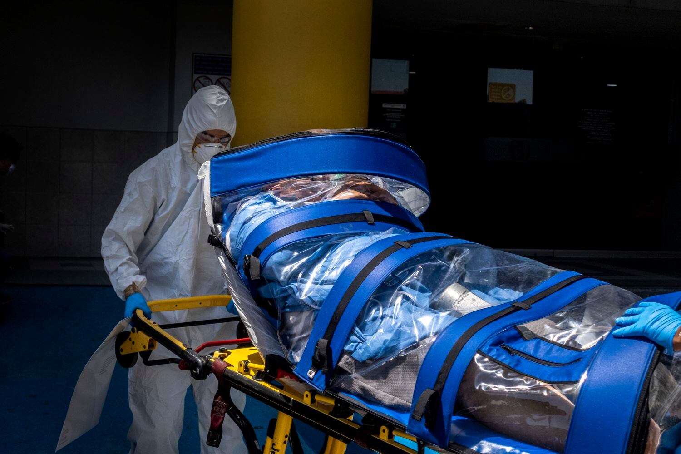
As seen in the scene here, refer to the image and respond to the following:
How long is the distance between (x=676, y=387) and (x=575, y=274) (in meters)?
0.45

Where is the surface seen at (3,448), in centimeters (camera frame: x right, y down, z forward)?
(-151, 100, 296)

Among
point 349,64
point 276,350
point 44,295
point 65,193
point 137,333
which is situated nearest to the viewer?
point 276,350

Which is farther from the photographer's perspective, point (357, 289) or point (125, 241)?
point (125, 241)

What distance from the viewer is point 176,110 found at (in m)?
6.40

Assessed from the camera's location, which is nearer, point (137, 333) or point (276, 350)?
point (276, 350)

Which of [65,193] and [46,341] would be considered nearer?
[46,341]

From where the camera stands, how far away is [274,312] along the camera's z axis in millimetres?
1802

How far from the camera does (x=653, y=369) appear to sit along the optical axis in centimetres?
119

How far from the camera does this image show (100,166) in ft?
22.6

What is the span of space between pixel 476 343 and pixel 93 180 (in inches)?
248

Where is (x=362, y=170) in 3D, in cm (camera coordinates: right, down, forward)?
(7, -17, 195)

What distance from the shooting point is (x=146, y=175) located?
259cm

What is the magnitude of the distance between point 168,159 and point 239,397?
41.3 inches

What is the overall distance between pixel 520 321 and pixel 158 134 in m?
6.15

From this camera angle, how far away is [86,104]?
6.81 m

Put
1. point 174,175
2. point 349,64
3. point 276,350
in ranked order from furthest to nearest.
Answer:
point 349,64
point 174,175
point 276,350

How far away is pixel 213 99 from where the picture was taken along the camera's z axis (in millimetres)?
2545

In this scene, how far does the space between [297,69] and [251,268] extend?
2358mm

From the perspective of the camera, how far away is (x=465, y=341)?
1.34m

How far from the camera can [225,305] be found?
2537mm

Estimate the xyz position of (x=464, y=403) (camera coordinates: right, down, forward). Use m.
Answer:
(0.26, 0.37, 1.37)

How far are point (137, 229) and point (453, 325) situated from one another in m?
1.56
